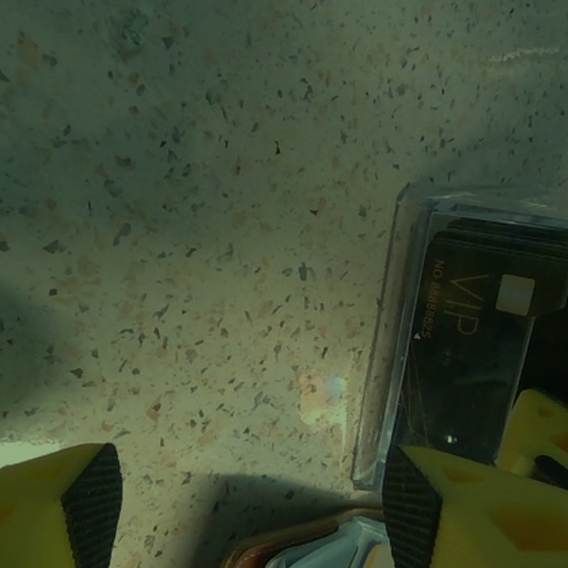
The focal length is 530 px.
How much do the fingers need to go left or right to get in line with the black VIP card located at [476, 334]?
0.066 metres to the right
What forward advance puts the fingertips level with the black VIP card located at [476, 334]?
0.065 metres
